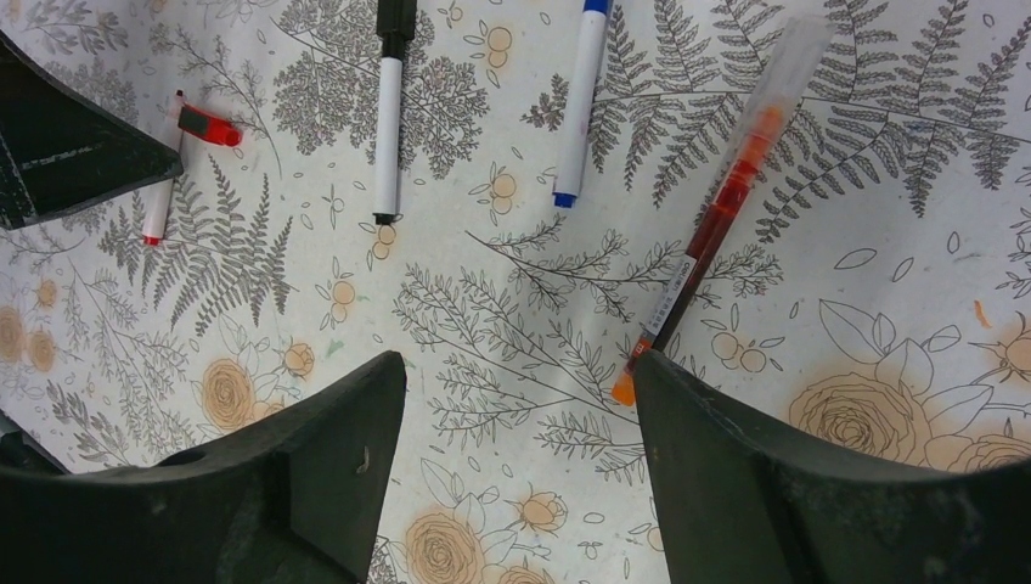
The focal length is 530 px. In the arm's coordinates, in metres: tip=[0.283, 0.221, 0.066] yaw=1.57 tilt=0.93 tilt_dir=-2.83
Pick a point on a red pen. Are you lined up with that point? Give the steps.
Red pen: at (800, 49)
Where the gripper would land if lowered straight down: (579, 343)
Error right in the picture ≈ 0.077 m
Error up in the picture ≈ 0.100 m
Picture right, in the arm's axes = (cos(yaw), sin(yaw)) = (cos(1.57), sin(1.57)) = (0.001, 1.000)
Picture up, in the arm's axes = (-sin(yaw), cos(yaw)) = (-1.000, 0.001)
Move = error right × picture right + error up × picture up = 0.077 × (0.001, 1.000) + 0.100 × (-1.000, 0.001) = (-0.100, 0.077) m
Target = tip + move = (0.283, 0.221) + (-0.100, 0.077) = (0.183, 0.298) m
Length of the move = √((-0.100)² + 0.077²) = 0.126 m
Lined up (within 0.02 m)? 0.126 ≥ 0.02, so no
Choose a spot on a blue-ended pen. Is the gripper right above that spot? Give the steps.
Blue-ended pen: at (592, 66)
Where the gripper would land if lowered straight down: (579, 343)
Error right in the picture ≈ 0.009 m
Error up in the picture ≈ 0.102 m
Picture right, in the arm's axes = (cos(yaw), sin(yaw)) = (cos(1.57), sin(1.57)) = (0.001, 1.000)
Picture up, in the arm's axes = (-sin(yaw), cos(yaw)) = (-1.000, 0.001)
Move = error right × picture right + error up × picture up = 0.009 × (0.001, 1.000) + 0.102 × (-1.000, 0.001) = (-0.102, 0.009) m
Target = tip + move = (0.283, 0.221) + (-0.102, 0.009) = (0.181, 0.230) m
Length of the move = √((-0.102)² + 0.009²) = 0.102 m
Lined up (within 0.02 m)? 0.102 ≥ 0.02, so no
